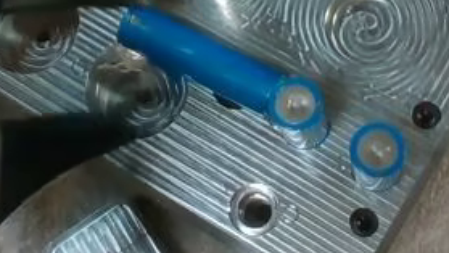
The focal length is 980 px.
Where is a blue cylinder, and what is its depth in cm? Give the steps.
Pixel: (174, 47)
Opposite edges: (188, 77), (208, 36)
Apparent size = sqrt((208 - 188)^2 + (77 - 36)^2) = 46 px
True size: about 1.7 cm
Distance from the camera = focal length * true size / apparent size = 980 * 1.7 / 46 = 36.2 cm
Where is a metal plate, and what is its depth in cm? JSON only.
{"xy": [345, 4], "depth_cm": 37.8}
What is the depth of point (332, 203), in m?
0.36
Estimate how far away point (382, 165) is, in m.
0.32
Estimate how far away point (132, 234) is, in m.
0.40
